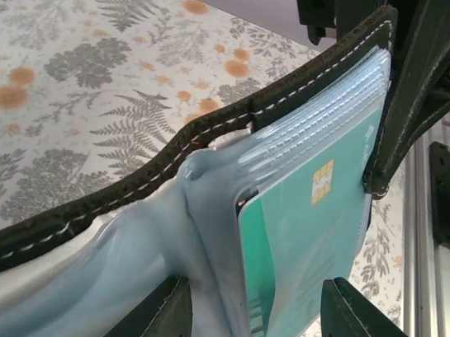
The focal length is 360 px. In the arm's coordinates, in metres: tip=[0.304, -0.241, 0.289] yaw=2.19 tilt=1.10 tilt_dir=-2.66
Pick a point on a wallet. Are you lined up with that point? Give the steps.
Wallet: pixel (245, 194)
Going straight down, the gripper lands at: (257, 297)
Gap right in the picture ≈ -0.012 m
Gap up in the picture ≈ 0.011 m
Picture right, in the arm's axes = (cos(yaw), sin(yaw)) = (cos(2.19), sin(2.19)) = (-0.580, 0.814)
Picture up, in the arm's axes = (-sin(yaw), cos(yaw)) = (-0.814, -0.580)
Move = gap right × picture right + gap up × picture up = -0.012 × (-0.580, 0.814) + 0.011 × (-0.814, -0.580) = (-0.002, -0.016) m
New position = tip + move = (0.304, -0.241) + (-0.002, -0.016) = (0.302, -0.257) m
Length of the move = √((-0.002)² + (-0.016)²) = 0.016 m
Lined up (within 0.02 m)? 0.016 < 0.02, so yes
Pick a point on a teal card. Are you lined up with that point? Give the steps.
Teal card: pixel (301, 227)
Going straight down, the gripper lands at: (257, 297)
Gap right in the picture ≈ 0.008 m
Gap up in the picture ≈ 0.014 m
Picture right, in the arm's axes = (cos(yaw), sin(yaw)) = (cos(2.19), sin(2.19)) = (-0.580, 0.814)
Picture up, in the arm's axes = (-sin(yaw), cos(yaw)) = (-0.814, -0.580)
Move = gap right × picture right + gap up × picture up = 0.008 × (-0.580, 0.814) + 0.014 × (-0.814, -0.580) = (-0.016, -0.002) m
New position = tip + move = (0.304, -0.241) + (-0.016, -0.002) = (0.288, -0.243) m
Length of the move = √((-0.016)² + (-0.002)²) = 0.016 m
Lined up (within 0.02 m)? 0.016 < 0.02, so yes
